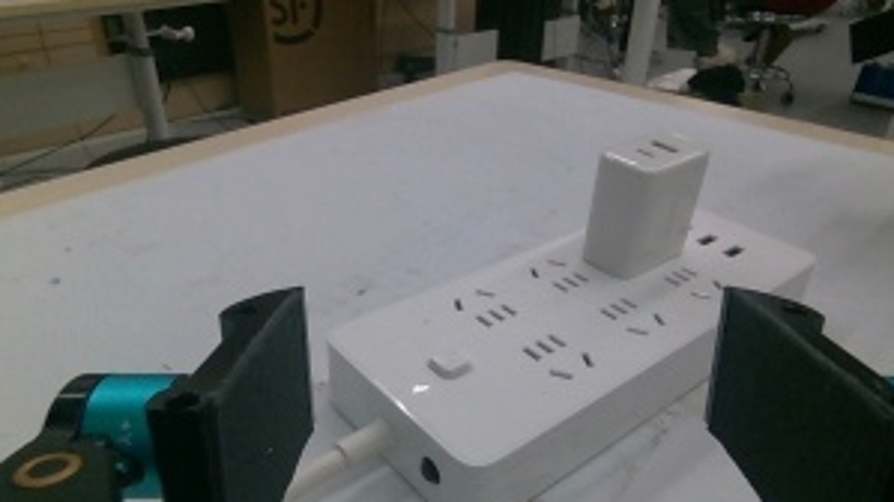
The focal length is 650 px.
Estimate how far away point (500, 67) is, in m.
0.73
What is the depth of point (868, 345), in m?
0.29
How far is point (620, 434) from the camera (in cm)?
23.5
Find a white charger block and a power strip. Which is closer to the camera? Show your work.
White charger block: at (650, 174), depth ≈ 24.8 cm
Power strip: at (509, 369), depth ≈ 22.3 cm
Comparison: 22.3 < 24.8
Answer: power strip
